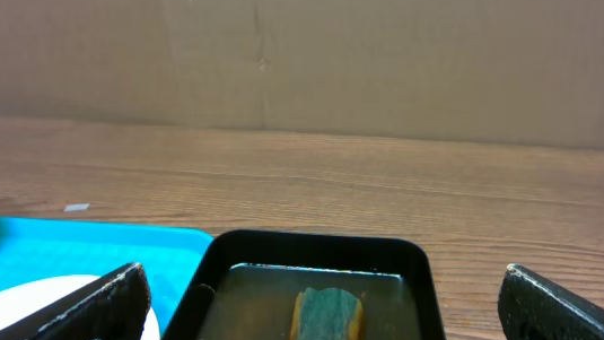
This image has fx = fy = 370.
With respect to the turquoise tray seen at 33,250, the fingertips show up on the right side of the frame.
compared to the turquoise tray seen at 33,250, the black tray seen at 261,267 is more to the right in this shot.
